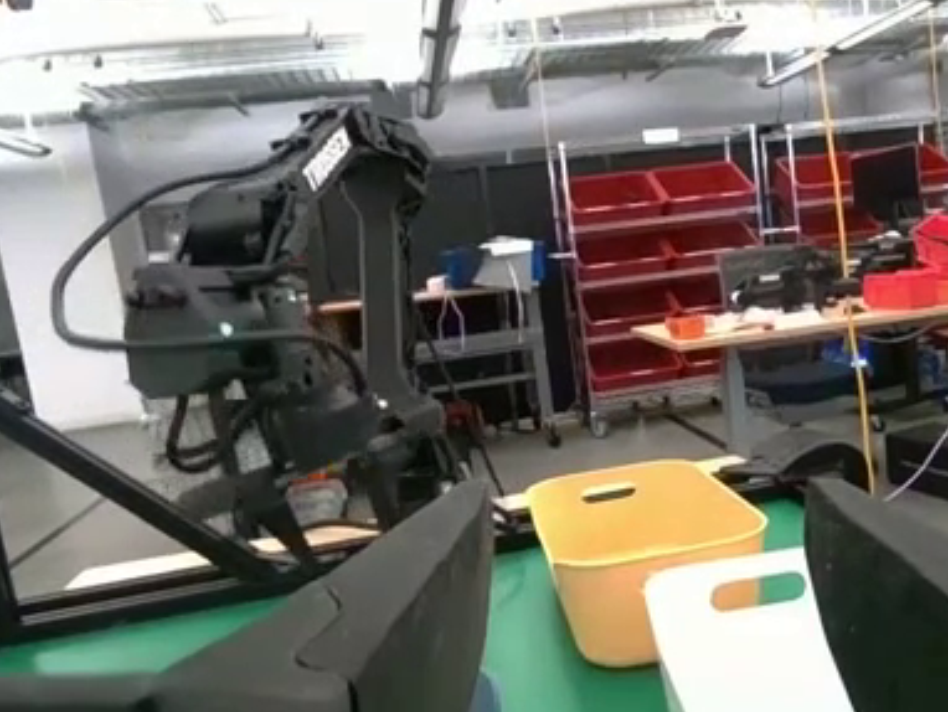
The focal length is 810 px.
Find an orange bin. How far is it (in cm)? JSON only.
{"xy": [634, 519], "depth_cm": 65.4}
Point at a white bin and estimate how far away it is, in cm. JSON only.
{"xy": [755, 695], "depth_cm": 40.8}
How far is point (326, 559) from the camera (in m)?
0.711
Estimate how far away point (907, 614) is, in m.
0.080
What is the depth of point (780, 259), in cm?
285.0
